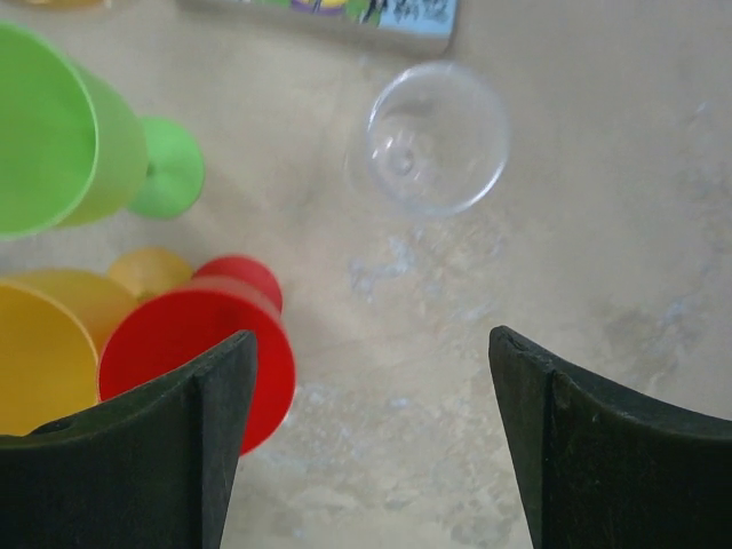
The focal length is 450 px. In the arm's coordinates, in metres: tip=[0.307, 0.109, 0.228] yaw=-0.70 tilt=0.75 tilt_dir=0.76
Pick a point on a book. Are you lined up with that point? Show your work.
Book: at (420, 25)
Spot straight below the gripper: (344, 260)
Error right in the picture: about 0.054 m
Error up in the picture: about 0.169 m
Picture right, in the arm's axes = (cos(yaw), sin(yaw)) = (cos(-0.70), sin(-0.70)) = (0.765, -0.644)
Picture up, in the arm's axes = (-sin(yaw), cos(yaw)) = (0.644, 0.765)
Move = error right * picture right + error up * picture up = 0.054 * (0.765, -0.644) + 0.169 * (0.644, 0.765) = (0.150, 0.095) m
Target = tip + move = (0.307, 0.109) + (0.150, 0.095) = (0.457, 0.204) m
Length of the move = sqrt(0.150^2 + 0.095^2) = 0.178 m
Lined up (within 0.02 m)? 0.178 >= 0.02, so no
